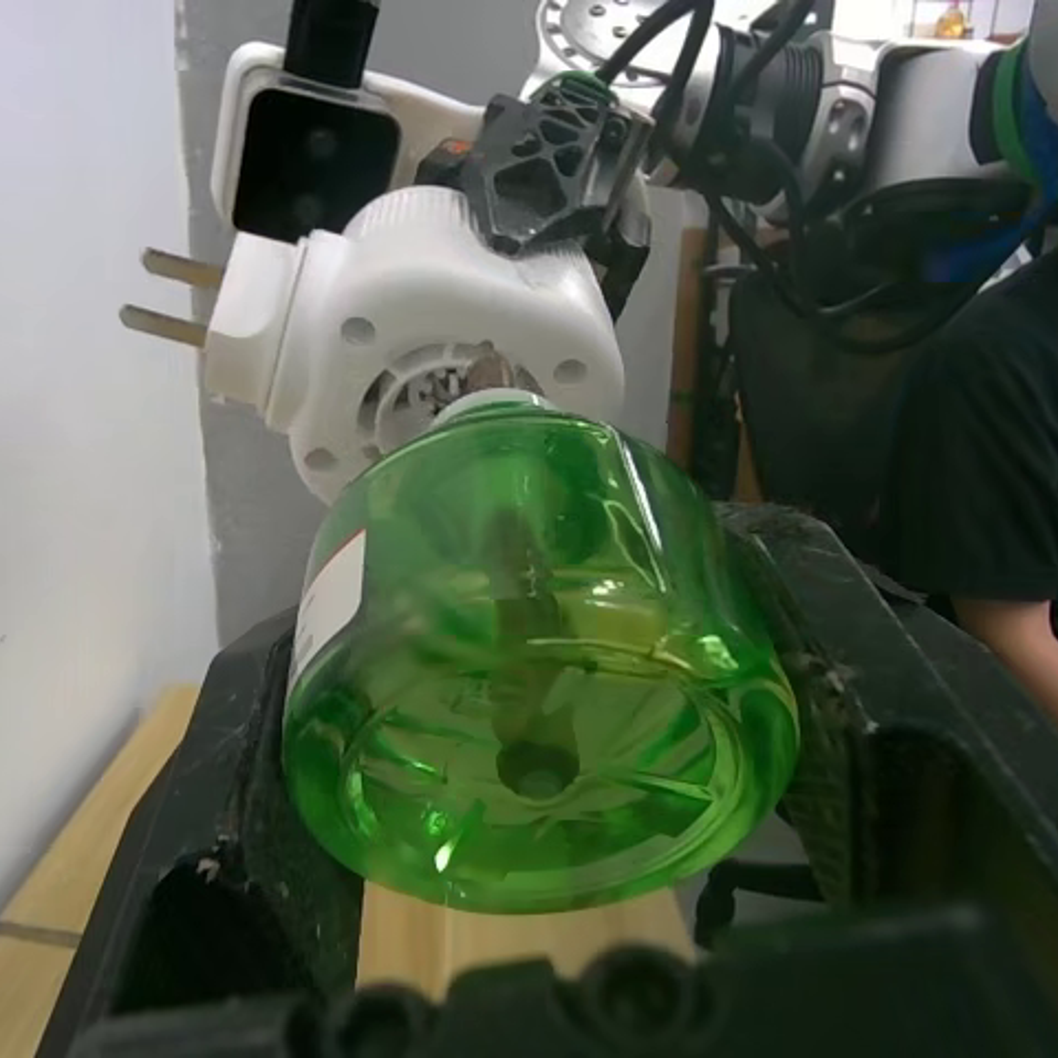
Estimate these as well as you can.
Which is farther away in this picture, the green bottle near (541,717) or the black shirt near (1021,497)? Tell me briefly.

Looks like the black shirt.

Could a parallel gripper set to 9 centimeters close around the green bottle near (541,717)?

yes

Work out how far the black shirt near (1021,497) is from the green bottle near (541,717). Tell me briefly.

About 95.1 centimeters, straight-line.

